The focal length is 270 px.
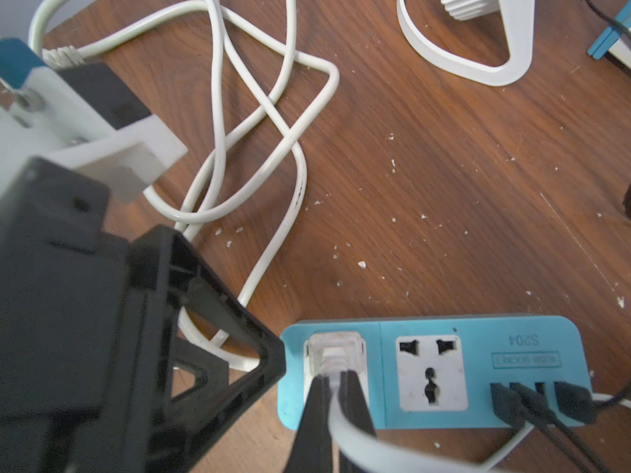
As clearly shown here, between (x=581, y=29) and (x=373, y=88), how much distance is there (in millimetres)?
168

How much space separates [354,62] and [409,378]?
215 millimetres

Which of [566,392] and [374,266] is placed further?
[374,266]

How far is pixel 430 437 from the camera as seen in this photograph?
0.502 ft

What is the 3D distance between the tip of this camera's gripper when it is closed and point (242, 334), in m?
0.039

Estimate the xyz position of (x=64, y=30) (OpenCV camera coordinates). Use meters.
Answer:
(-0.232, -0.177, 0.250)

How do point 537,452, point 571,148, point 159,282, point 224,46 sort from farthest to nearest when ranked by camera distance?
point 224,46 → point 571,148 → point 537,452 → point 159,282

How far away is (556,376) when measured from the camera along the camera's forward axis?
124mm

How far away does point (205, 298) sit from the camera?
99mm

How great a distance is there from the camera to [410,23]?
206mm

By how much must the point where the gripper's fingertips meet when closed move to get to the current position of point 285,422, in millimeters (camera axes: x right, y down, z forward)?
(-17, 38, 41)

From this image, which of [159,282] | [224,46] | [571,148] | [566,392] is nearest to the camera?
[159,282]

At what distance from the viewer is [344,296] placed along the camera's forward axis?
0.574ft

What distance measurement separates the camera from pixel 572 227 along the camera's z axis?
17.2 cm

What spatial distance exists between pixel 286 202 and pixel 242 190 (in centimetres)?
3.2

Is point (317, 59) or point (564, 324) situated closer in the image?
point (564, 324)

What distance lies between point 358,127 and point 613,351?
0.684 ft

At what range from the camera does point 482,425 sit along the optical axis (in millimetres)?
125

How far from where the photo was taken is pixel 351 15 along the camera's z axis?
22.6 cm

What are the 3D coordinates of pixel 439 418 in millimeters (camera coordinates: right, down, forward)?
(60, 82, 127)

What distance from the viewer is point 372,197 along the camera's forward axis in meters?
0.188

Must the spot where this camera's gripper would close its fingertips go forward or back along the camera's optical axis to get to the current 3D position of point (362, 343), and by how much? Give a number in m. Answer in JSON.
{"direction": "forward", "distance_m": 0.026}

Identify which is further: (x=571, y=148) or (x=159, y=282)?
(x=571, y=148)

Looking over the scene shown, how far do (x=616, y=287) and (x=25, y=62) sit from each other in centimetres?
30.1

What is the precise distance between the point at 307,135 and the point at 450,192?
112 mm

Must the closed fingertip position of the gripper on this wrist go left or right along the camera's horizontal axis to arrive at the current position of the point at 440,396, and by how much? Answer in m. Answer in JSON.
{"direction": "right", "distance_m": 0.059}

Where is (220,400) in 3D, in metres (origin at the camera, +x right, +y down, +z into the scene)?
(-0.032, 0.051, 0.089)
